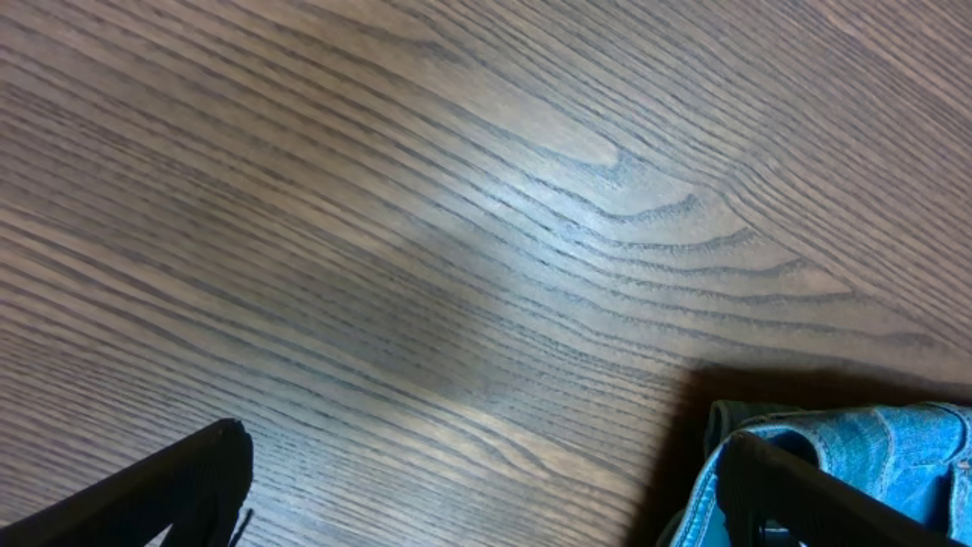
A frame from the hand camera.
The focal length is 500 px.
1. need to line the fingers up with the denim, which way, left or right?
The answer is right.
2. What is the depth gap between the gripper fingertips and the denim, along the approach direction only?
Something like 76mm.
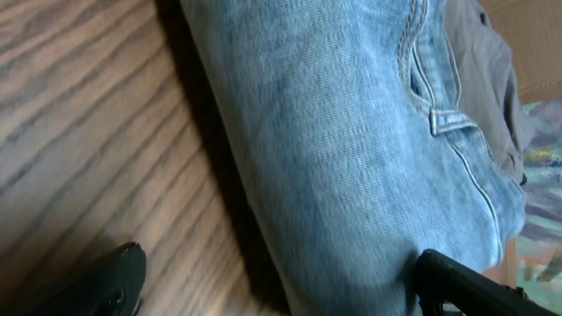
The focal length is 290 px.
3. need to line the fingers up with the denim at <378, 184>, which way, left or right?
The answer is right.
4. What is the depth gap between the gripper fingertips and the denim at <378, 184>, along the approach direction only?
Something like 13mm.
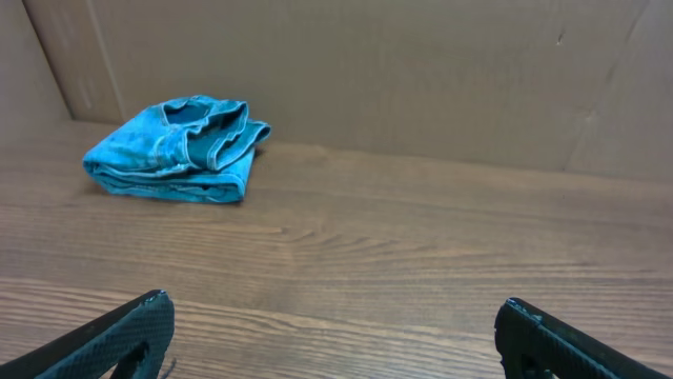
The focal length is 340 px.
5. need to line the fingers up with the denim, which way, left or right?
The answer is left.
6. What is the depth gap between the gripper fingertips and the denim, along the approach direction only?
Something like 315mm.
